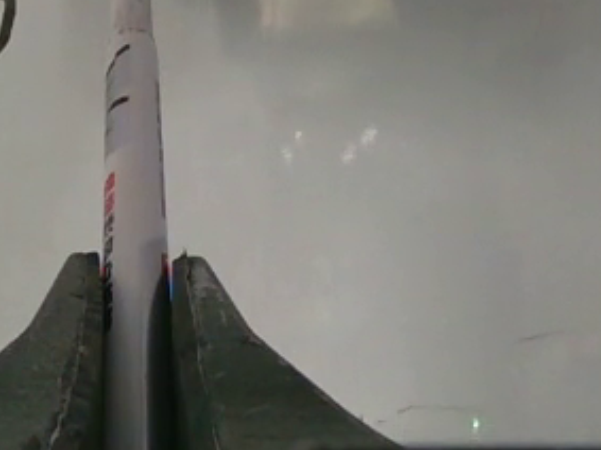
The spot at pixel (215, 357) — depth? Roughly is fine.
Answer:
It's roughly 0.10 m from the lens.
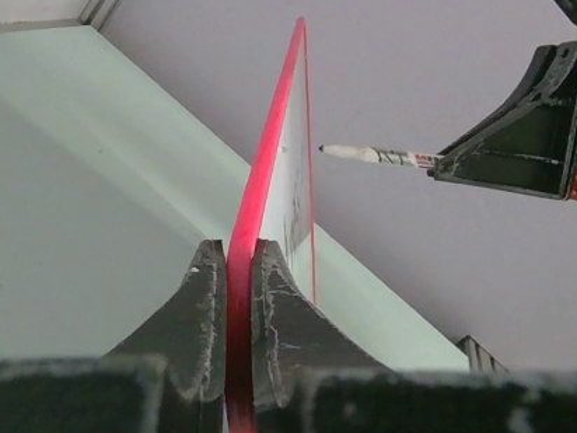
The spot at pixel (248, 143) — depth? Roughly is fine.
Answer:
It's roughly 0.88 m from the lens.
